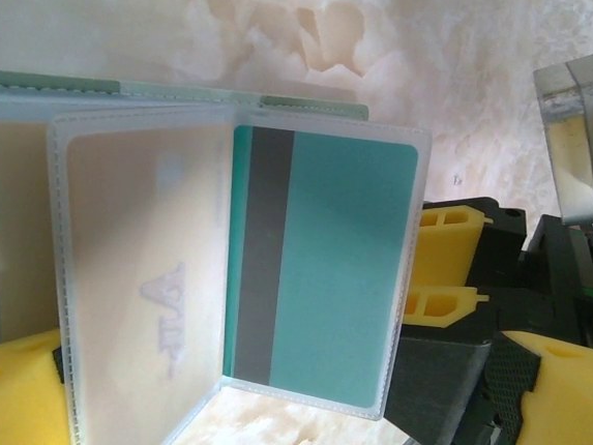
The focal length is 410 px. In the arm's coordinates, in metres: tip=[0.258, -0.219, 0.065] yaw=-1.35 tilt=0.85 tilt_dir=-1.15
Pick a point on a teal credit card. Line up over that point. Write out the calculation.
Teal credit card: at (325, 270)
Spot straight below the gripper: (215, 301)
Gap right in the picture ≈ 0.018 m
Gap up in the picture ≈ 0.011 m
Picture right, in the arm's axes = (cos(yaw), sin(yaw)) = (cos(-1.35), sin(-1.35)) = (0.219, -0.976)
Picture up, in the arm's axes = (-sin(yaw), cos(yaw)) = (0.976, 0.219)
Move = gap right * picture right + gap up * picture up = 0.018 * (0.219, -0.976) + 0.011 * (0.976, 0.219) = (0.015, -0.015) m
Goal = tip + move = (0.258, -0.219) + (0.015, -0.015) = (0.273, -0.234) m
Length of the move = sqrt(0.015^2 + (-0.015)^2) = 0.021 m
Already lined up (within 0.02 m)? 0.021 >= 0.02, so no
